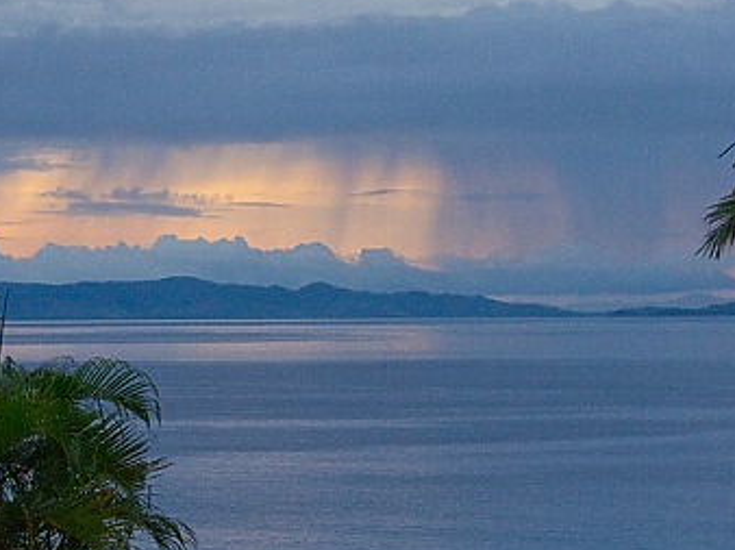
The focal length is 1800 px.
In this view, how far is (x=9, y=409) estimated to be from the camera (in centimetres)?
953

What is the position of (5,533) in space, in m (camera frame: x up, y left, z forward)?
(-1.40, 1.95, 9.77)

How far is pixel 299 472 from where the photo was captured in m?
72.2

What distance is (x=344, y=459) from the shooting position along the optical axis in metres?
78.7

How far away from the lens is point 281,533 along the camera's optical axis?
50465 millimetres

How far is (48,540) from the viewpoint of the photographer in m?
9.95

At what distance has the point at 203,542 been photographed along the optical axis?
4861 centimetres

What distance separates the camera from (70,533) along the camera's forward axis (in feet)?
31.7

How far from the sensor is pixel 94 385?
10.3 m

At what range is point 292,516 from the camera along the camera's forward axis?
55496 millimetres
